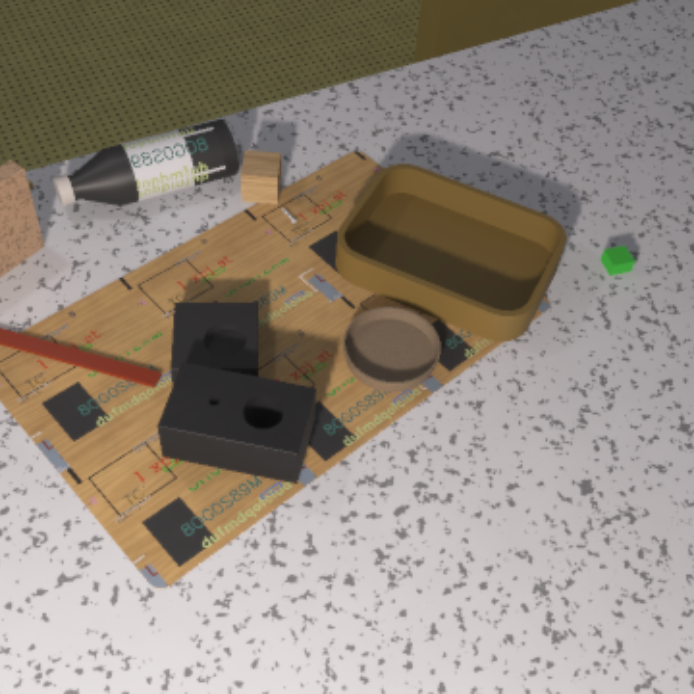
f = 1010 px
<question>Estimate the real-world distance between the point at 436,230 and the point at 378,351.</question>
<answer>177 millimeters</answer>
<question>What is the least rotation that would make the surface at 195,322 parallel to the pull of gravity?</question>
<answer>89 deg</answer>
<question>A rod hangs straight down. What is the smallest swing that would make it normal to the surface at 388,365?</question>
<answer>0 deg</answer>
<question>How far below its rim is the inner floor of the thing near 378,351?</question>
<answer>13 millimeters</answer>
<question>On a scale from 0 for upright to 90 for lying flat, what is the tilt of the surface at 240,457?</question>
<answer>0 deg</answer>
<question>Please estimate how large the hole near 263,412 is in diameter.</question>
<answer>34 millimeters</answer>
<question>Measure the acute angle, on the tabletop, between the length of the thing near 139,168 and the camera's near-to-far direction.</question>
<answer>60 deg</answer>
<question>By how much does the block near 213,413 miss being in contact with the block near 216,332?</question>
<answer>8 millimeters</answer>
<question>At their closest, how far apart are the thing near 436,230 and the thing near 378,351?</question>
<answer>17 millimeters</answer>
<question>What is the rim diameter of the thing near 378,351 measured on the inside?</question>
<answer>88 millimeters</answer>
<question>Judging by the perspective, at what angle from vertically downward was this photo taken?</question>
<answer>38 deg</answer>
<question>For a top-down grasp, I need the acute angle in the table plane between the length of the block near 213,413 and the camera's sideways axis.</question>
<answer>12 deg</answer>
